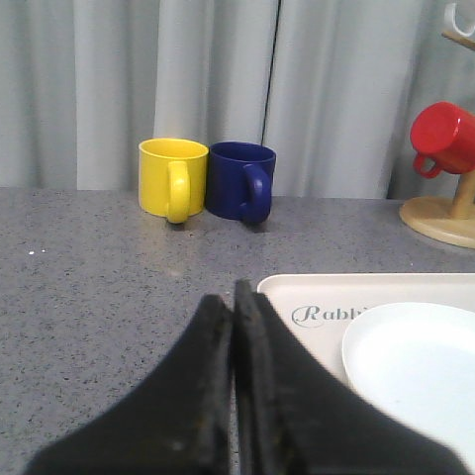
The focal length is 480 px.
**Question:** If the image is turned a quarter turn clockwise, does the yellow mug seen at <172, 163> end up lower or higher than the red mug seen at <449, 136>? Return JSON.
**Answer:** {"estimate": "higher"}

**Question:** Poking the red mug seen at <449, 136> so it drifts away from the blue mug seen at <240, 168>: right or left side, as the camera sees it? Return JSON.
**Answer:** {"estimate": "left"}

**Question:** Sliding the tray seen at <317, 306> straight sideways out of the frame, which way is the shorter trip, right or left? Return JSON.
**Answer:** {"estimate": "right"}

